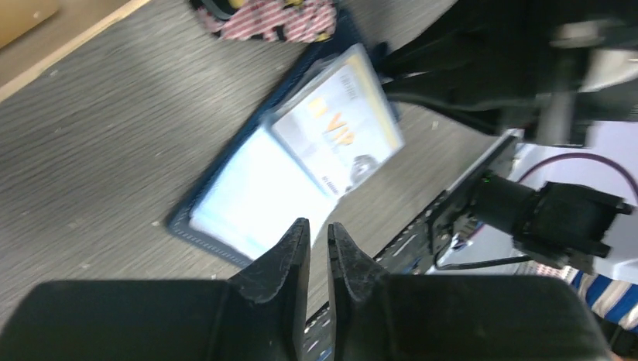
If you stretched a string from the point at (x=412, y=270) straight to the point at (x=482, y=195), how long would it be? A rough figure will do. Spell it out.
thirteen centimetres
In this picture, how far from the camera is the point at (x=42, y=164)? A rough figure will do. Spell it out.
thirteen centimetres
How far is the point at (x=412, y=270) from where the picture was taken? A rough figure will do. Spell it out.
thirty-nine centimetres
For the point at (x=482, y=195) and the point at (x=327, y=355), which is farther from the camera?
the point at (x=482, y=195)
From the camera's point of view, which is nearer: the point at (x=553, y=188) or the point at (x=182, y=199)?
the point at (x=182, y=199)
